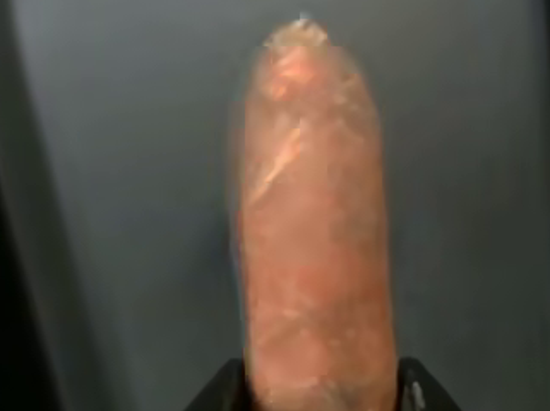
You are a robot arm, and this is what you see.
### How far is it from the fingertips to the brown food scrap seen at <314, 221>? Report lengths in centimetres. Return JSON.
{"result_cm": 3.4}

